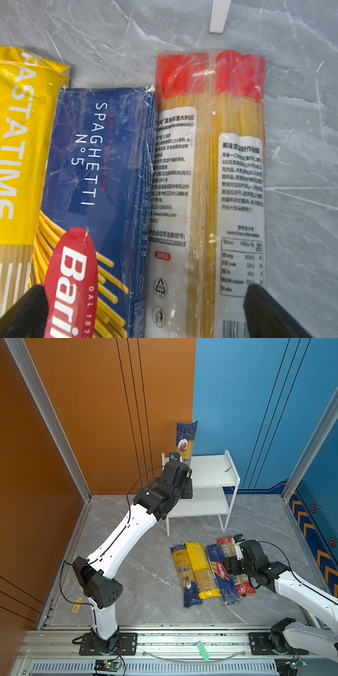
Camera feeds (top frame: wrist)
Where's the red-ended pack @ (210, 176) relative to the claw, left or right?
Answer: right
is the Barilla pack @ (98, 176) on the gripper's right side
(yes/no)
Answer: No.
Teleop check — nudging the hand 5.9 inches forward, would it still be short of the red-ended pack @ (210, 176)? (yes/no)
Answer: No.
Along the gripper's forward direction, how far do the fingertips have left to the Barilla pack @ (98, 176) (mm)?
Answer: 70
